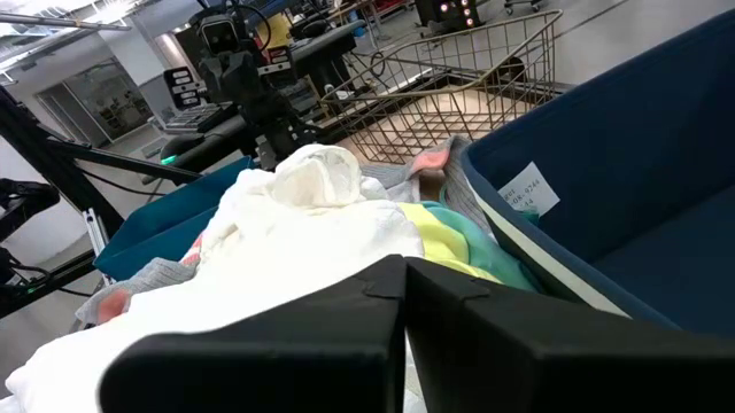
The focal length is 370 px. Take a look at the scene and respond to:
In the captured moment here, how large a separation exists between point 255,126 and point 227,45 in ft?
0.613

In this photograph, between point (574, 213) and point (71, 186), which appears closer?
point (574, 213)

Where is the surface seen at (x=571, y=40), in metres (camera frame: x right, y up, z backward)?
(1.776, 1.470, -3.211)

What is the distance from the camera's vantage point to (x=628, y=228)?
309 millimetres

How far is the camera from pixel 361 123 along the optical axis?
78.9cm

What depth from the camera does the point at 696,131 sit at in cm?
29.8

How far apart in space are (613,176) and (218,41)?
53.5 cm

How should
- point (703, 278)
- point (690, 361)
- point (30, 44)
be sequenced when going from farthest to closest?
point (30, 44) > point (703, 278) > point (690, 361)

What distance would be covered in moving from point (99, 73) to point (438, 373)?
590.5 cm

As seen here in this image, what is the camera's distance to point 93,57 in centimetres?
451.2

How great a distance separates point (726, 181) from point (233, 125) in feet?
3.263

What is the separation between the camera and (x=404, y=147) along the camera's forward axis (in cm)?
61.3

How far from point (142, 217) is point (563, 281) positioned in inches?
29.59

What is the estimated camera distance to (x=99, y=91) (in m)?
4.659

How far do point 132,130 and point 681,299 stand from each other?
5929mm

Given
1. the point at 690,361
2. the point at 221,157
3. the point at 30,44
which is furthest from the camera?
the point at 30,44

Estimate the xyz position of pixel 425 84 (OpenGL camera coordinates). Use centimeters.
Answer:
(12.5, 27.1, -80.4)

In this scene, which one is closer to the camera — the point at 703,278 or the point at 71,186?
the point at 703,278

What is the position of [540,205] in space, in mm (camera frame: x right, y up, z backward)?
(134, 2, -287)

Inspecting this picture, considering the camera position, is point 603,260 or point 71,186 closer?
point 603,260

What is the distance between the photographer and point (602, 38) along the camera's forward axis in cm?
297.3

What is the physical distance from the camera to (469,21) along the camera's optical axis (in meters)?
4.514

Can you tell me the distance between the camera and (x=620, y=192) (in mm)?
301
